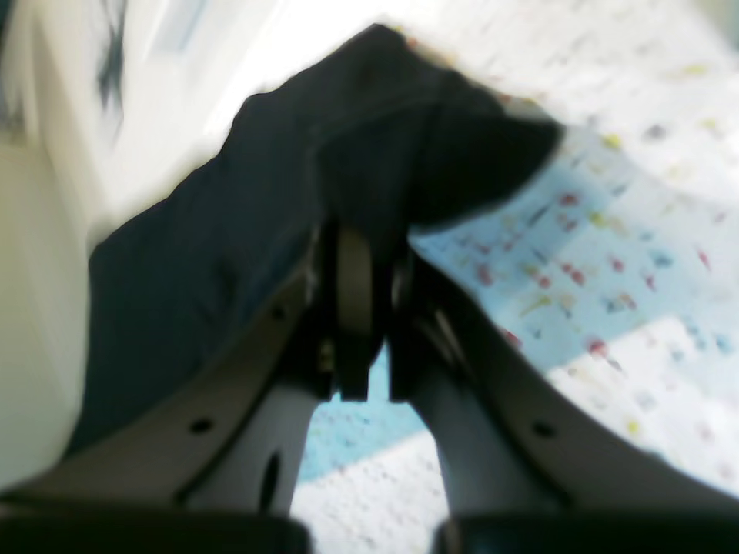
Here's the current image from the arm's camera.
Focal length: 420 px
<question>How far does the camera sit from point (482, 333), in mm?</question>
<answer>79</answer>
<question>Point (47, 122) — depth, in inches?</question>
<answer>37.8</answer>
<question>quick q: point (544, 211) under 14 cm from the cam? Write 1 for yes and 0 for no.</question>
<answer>0</answer>
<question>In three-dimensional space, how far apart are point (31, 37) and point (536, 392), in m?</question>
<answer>1.361</answer>
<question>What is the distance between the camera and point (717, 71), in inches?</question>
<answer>10.1</answer>
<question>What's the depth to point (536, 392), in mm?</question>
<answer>65</answer>
